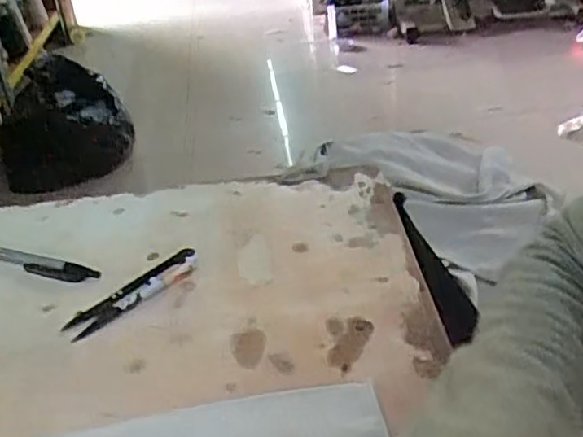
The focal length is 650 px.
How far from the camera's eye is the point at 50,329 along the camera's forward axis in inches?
16.83

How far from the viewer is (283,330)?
0.412 m

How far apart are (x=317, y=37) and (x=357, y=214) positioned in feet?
7.710

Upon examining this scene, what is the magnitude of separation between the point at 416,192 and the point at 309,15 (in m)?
2.129

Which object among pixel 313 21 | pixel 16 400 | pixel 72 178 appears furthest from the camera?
pixel 313 21

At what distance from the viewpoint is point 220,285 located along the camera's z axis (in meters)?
0.450

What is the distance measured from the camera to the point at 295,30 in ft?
9.169

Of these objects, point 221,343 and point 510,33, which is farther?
point 510,33

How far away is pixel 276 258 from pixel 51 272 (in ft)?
0.543

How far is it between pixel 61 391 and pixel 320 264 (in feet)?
0.624

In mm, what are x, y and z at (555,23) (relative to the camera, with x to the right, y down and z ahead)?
(993, -734, 2443)

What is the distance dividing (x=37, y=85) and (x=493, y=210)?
66.24 inches

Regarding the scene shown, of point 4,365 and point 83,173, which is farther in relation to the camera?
point 83,173

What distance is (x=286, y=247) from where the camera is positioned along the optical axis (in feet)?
1.569

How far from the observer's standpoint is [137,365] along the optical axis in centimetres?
39.8

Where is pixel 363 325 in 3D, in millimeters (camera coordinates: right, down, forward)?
(46, 68, 413)

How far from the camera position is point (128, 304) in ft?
1.439

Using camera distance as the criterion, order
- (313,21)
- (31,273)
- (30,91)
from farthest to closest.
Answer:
(313,21)
(30,91)
(31,273)

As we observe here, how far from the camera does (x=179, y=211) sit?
523 mm

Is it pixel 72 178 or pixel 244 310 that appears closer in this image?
pixel 244 310

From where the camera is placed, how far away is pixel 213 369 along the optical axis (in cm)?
38.7

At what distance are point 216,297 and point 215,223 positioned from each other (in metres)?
0.086

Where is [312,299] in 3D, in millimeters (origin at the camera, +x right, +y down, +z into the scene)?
(14, 54, 435)
